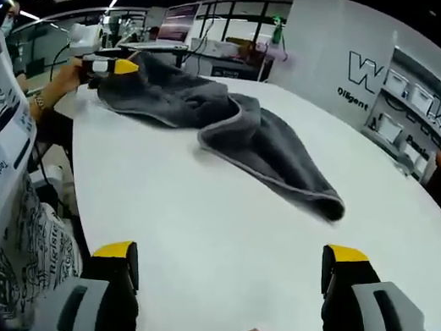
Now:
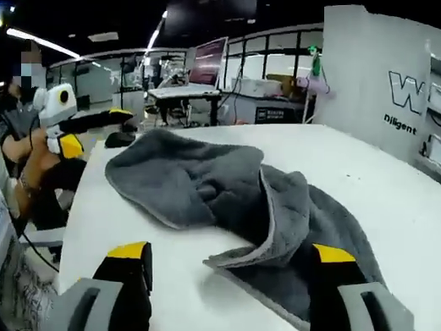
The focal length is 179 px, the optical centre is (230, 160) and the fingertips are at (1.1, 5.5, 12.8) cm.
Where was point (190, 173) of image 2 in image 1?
[178, 95]
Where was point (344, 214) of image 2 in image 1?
[284, 124]
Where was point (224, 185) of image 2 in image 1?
[205, 98]
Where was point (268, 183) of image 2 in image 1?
[234, 98]
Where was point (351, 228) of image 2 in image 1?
[290, 132]
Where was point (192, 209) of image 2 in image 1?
[183, 112]
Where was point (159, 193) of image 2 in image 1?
[157, 104]
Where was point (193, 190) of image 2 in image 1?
[182, 102]
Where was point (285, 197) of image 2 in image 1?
[245, 106]
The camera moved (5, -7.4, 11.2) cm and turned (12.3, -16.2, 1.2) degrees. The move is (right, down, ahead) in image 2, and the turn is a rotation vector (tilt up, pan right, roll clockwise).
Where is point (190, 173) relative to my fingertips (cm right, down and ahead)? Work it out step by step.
Same point in image 1: (178, 95)
Lens distortion: too large to triangulate
Depth by eye ≈ 29.4 cm
Right of the camera ≈ -6.7 cm
Down from the camera ≈ 2.3 cm
Offset = (right, down, depth) − fingertips = (-6.7, 2.3, 29.4) − (1.1, 5.5, 12.8) = (-7.8, -3.2, 16.6) cm
Between the fingers? no
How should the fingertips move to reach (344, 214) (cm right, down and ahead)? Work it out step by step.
Same point in image 1: (284, 124)
Lens distortion: too large to triangulate
Depth by eye ≈ 17.7 cm
Right of the camera ≈ 13.7 cm
Down from the camera ≈ 6.5 cm
Offset = (right, down, depth) − fingertips = (13.7, 6.5, 17.7) − (1.1, 5.5, 12.8) = (12.6, 1.0, 4.9) cm
Between the fingers? no
